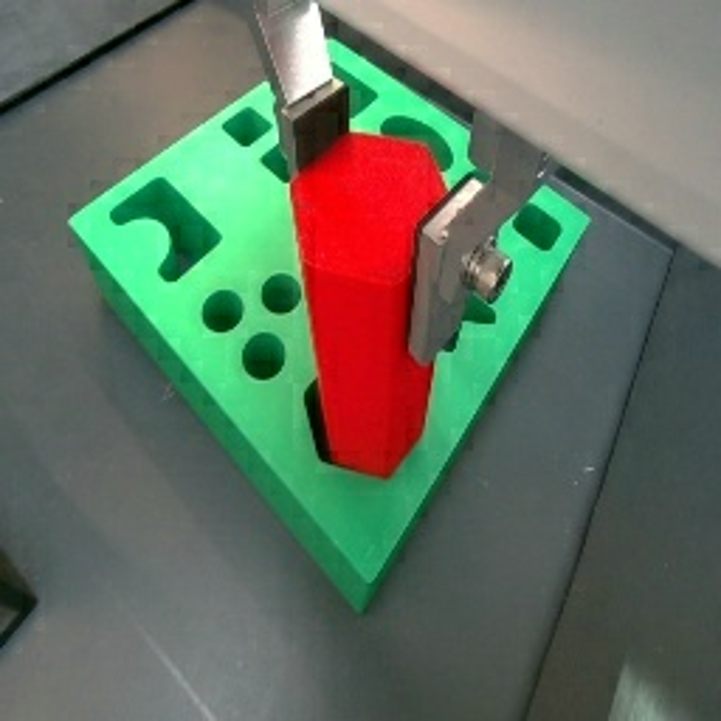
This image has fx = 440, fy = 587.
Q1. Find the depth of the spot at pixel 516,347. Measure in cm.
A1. 24.7 cm.

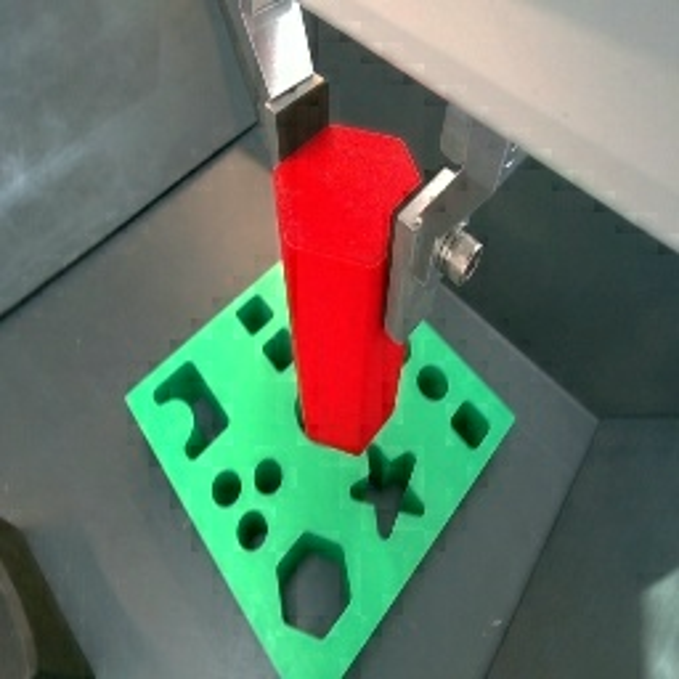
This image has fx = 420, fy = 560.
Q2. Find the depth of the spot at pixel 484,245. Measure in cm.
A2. 40.9 cm.

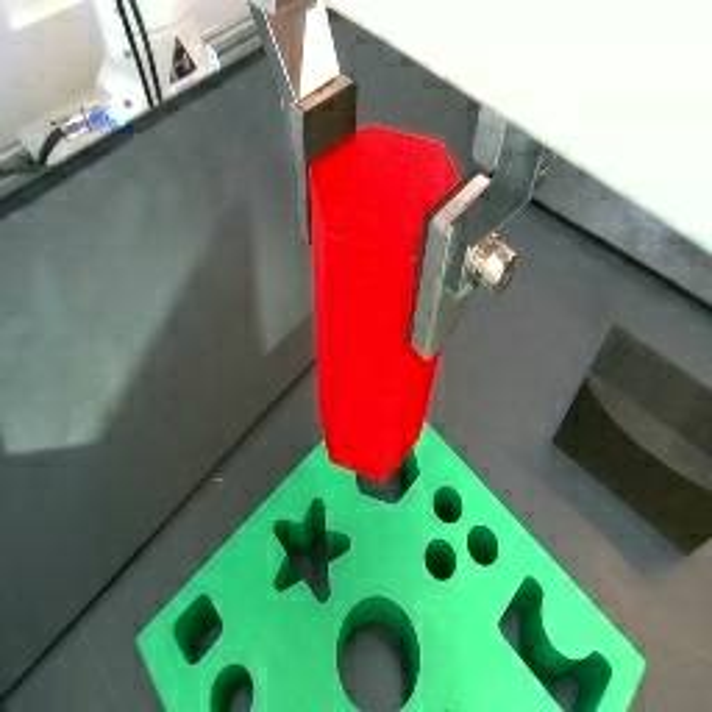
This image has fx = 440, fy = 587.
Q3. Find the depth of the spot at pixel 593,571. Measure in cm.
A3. 34.3 cm.

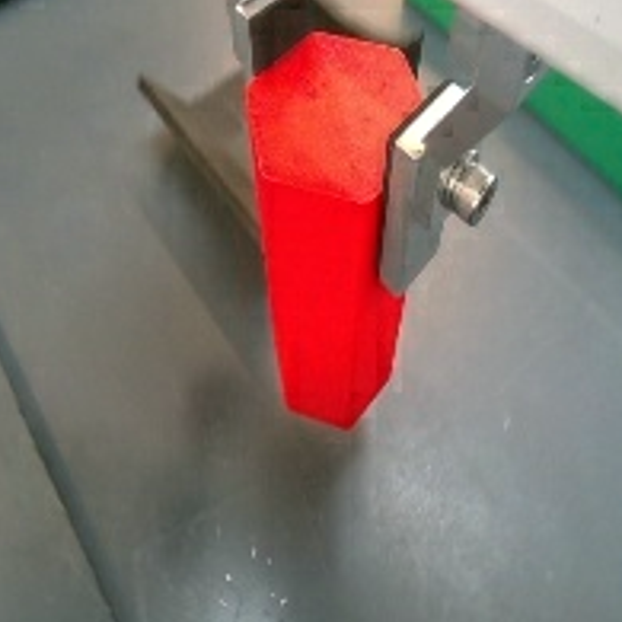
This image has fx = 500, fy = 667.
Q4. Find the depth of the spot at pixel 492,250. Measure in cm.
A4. 28.0 cm.

